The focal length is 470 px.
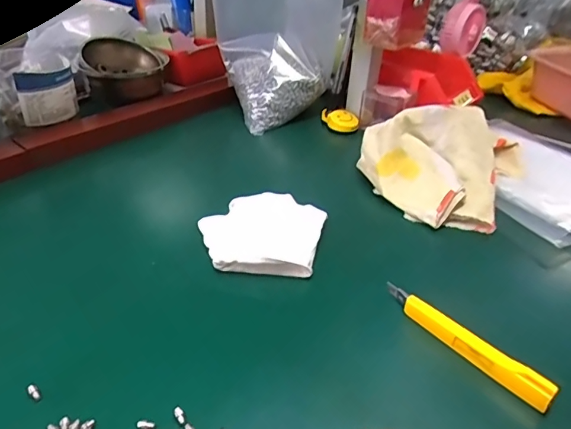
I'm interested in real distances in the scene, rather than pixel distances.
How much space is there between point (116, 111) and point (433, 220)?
477 mm

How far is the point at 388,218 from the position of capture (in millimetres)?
507

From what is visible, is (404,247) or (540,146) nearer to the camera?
(404,247)

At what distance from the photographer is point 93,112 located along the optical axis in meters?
0.68

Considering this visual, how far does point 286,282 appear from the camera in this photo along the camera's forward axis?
1.344 ft

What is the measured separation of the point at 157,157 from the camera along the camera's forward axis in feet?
2.35

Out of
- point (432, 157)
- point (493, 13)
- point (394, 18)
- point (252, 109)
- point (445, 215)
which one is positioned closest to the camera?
point (445, 215)

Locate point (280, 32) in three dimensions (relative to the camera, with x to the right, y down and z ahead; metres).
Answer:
(-0.007, -0.251, 0.652)

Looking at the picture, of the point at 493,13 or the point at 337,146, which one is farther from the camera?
the point at 493,13

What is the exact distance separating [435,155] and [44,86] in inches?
18.18

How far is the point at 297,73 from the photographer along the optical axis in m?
0.66

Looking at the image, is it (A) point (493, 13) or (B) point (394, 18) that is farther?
(A) point (493, 13)

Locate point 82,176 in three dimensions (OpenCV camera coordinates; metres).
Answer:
(-0.285, -0.053, 0.661)

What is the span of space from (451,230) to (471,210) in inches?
1.09

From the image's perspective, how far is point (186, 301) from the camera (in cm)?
52.9

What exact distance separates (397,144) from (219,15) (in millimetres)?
337

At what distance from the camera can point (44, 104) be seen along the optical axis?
1.843ft

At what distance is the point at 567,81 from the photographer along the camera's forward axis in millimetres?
739

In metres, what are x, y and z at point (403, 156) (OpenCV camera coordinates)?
(0.130, -0.064, 0.521)

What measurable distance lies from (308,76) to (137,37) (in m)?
0.30

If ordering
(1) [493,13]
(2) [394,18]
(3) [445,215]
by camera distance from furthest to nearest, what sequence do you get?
(1) [493,13]
(2) [394,18]
(3) [445,215]

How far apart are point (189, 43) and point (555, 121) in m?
0.59

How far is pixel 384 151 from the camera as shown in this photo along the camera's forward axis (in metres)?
0.54
